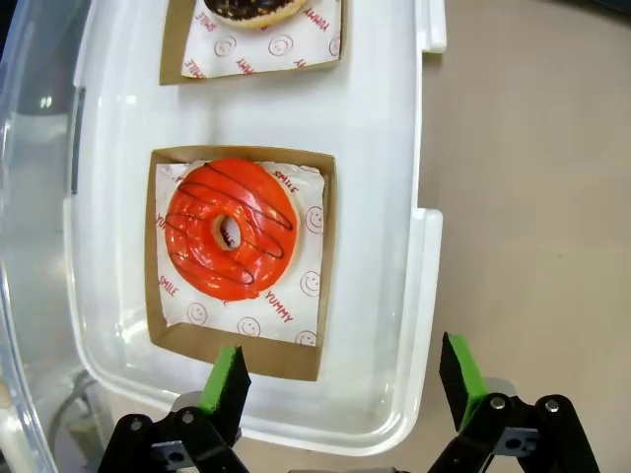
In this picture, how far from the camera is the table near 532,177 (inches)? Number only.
8.3
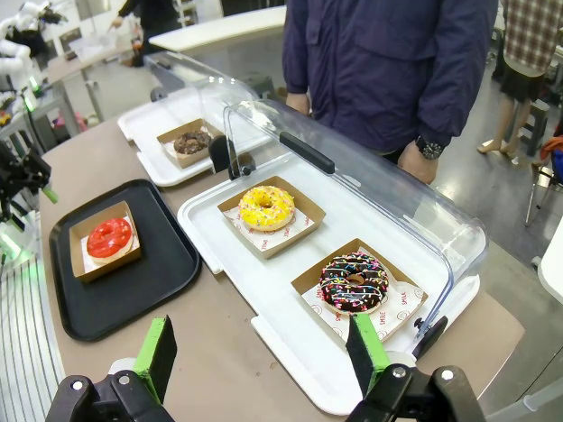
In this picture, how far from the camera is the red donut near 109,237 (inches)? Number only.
20.0
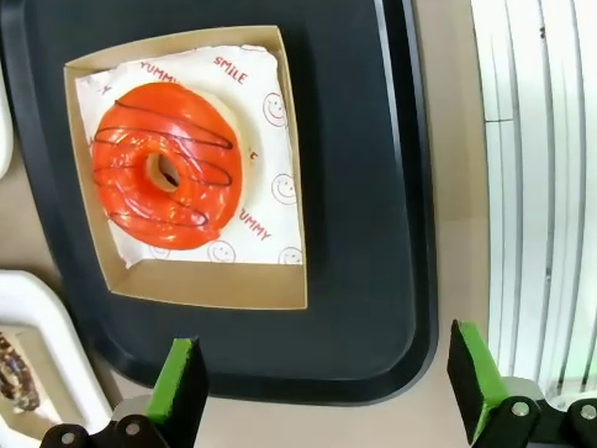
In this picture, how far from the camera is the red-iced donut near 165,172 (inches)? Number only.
9.5
